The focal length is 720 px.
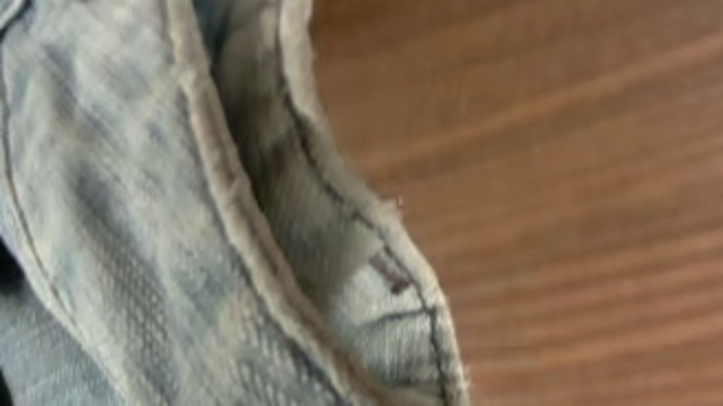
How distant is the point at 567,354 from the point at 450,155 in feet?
0.233

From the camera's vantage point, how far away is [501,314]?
0.229 meters

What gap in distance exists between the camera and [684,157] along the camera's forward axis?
20.7 centimetres

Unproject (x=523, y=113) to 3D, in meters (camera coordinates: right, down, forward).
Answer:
(0.045, -0.025, 0.210)

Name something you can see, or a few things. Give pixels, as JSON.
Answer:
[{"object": "waistband", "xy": [281, 336]}]

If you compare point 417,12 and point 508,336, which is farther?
point 508,336

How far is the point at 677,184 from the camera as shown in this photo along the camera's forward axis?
0.686ft

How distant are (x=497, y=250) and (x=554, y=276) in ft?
0.059

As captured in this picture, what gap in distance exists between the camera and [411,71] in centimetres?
21.1

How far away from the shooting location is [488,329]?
9.13 inches

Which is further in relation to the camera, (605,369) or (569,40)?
(605,369)

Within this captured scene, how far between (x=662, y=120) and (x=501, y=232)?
0.172ft

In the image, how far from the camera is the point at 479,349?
0.769 ft

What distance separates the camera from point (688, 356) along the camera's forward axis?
22.4 centimetres

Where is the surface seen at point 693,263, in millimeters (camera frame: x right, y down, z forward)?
(91, 17, 215)

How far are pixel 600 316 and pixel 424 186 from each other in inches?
2.52

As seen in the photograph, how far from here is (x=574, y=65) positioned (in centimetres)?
20.3

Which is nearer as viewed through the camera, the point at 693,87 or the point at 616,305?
the point at 693,87
